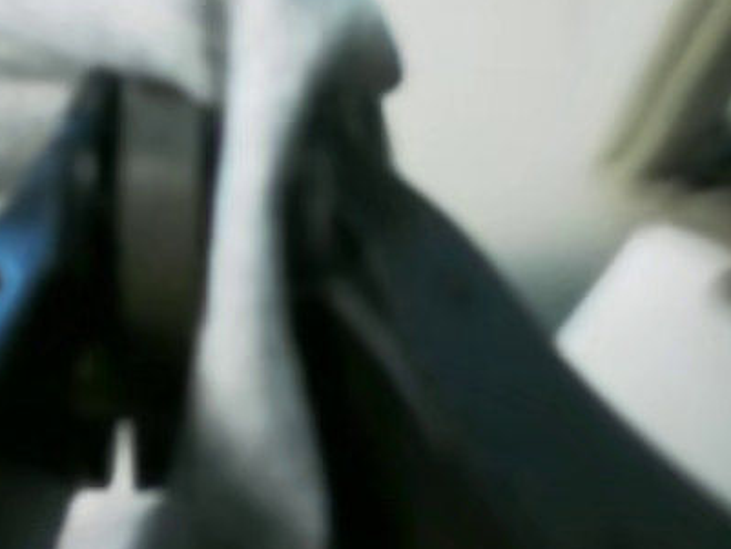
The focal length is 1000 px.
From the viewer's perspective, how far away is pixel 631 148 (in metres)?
0.332

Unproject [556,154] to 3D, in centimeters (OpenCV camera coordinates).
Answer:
(6.3, -4.2, 35.2)

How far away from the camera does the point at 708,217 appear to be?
0.346 metres

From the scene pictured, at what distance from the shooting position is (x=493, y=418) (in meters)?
0.070

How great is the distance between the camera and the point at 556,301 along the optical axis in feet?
1.082

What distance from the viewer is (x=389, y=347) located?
0.252 ft

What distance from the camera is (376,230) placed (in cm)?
9.1

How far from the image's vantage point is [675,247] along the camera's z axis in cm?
34.1

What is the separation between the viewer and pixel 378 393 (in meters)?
0.078

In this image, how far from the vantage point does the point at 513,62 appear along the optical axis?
365 millimetres

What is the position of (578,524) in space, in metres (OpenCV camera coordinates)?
(0.012, 0.014, 0.062)

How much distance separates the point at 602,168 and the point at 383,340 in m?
0.286

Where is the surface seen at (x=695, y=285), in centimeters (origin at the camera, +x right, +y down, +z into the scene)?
(10.1, 0.2, 33.6)
